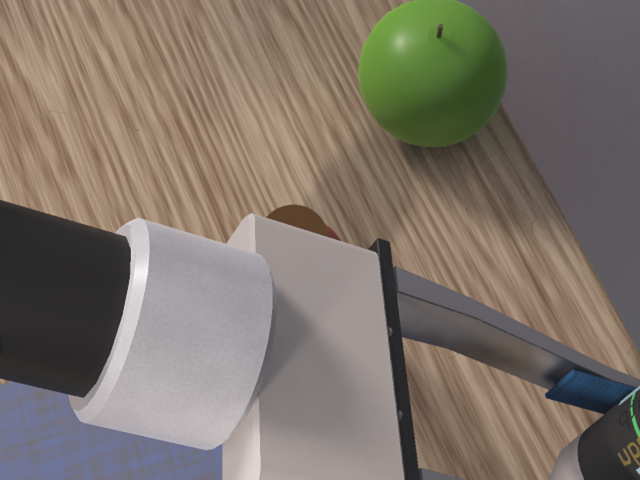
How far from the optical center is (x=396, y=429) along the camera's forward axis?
1.210 ft

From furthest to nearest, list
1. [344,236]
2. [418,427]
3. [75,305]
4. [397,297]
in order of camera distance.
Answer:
1. [344,236]
2. [418,427]
3. [397,297]
4. [75,305]

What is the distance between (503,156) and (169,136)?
0.188 meters

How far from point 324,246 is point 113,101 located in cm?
28.8

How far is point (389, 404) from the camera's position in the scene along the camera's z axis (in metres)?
0.374

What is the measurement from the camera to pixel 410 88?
587 mm

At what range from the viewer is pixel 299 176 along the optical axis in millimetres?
639

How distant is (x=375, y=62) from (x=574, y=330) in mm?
175

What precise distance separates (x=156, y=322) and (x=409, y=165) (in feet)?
1.091

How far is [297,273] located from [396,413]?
0.058 meters

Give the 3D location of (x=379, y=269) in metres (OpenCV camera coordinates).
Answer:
(0.021, 0.011, 0.414)

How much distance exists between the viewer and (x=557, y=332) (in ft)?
1.986

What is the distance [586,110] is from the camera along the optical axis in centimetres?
140.2

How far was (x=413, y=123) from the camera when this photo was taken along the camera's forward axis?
597mm

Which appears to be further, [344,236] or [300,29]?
[300,29]

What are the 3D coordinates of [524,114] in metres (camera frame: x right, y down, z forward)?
(0.249, -0.153, 1.401)

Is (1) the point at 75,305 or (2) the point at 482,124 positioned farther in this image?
(2) the point at 482,124

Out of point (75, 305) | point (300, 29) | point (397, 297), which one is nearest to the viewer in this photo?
point (75, 305)

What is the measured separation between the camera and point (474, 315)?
16.79 inches

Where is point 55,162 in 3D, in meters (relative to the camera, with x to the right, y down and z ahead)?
(-0.148, -0.043, 0.643)

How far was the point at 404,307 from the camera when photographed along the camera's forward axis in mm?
419

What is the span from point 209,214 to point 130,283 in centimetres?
29.7
